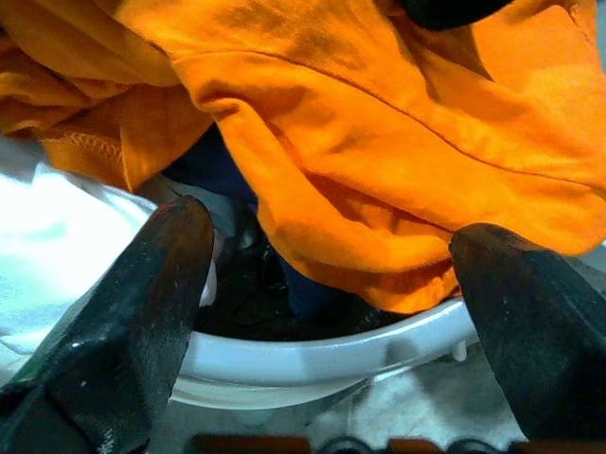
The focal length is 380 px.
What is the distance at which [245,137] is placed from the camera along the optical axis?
122mm

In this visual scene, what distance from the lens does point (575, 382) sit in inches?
2.37

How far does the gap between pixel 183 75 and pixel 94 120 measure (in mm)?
67

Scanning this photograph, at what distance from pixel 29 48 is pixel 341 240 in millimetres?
121

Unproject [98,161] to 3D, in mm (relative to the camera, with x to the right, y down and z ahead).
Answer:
(-82, -25, 155)

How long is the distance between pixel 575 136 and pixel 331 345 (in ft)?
0.437

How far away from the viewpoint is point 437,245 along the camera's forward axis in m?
0.146

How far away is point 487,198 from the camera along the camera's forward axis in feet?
0.487

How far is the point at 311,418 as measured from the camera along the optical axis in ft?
2.101

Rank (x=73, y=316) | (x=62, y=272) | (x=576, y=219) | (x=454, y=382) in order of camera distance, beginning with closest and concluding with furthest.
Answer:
(x=73, y=316) → (x=62, y=272) → (x=576, y=219) → (x=454, y=382)

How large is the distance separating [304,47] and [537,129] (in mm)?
106

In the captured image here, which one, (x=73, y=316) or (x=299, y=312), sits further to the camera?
(x=299, y=312)

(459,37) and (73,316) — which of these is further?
(459,37)

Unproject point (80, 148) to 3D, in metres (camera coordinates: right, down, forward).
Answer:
(-0.087, -0.030, 0.151)

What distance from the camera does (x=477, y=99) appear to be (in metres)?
0.164

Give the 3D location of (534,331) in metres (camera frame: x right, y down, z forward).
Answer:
(0.042, 0.019, 0.069)

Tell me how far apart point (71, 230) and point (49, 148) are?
0.035m

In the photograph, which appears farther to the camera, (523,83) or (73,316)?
(523,83)

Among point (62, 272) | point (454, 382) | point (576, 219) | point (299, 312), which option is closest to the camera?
point (62, 272)

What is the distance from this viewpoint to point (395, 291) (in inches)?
6.19

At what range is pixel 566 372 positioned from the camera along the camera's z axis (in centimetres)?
6.2

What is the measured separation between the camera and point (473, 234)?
0.095m

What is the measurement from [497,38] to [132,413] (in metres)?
0.214
